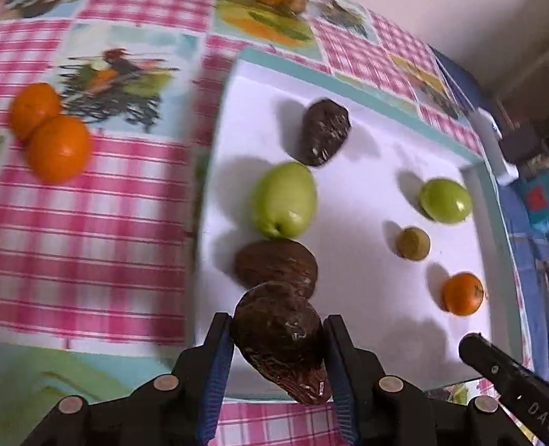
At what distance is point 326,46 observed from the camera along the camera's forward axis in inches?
12.18

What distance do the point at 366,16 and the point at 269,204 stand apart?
432mm

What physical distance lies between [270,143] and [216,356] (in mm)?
165

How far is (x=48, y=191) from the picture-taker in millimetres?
151

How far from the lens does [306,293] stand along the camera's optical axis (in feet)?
0.52

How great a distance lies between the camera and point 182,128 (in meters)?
0.20

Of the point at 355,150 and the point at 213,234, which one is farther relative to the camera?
the point at 355,150

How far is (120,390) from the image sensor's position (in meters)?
0.13

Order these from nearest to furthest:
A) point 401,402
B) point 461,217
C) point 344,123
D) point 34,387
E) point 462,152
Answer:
point 401,402 → point 34,387 → point 344,123 → point 461,217 → point 462,152

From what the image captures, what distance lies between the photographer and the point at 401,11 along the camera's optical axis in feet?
1.45

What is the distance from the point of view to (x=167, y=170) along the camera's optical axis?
187mm

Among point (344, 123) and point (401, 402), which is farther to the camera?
point (344, 123)

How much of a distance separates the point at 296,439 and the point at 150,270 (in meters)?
0.12

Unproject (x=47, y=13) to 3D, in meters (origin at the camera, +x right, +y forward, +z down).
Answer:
(-0.204, 0.191, -0.192)

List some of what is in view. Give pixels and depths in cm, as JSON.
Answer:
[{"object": "dark brown wrinkled fruit", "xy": [280, 340], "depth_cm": 9.5}, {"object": "white tray", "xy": [374, 314], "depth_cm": 20.1}]

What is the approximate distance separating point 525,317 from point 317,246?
0.30 meters

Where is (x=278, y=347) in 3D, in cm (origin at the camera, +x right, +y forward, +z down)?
(0.1, 9.6, 3.9)

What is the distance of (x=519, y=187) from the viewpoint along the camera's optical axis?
0.42m
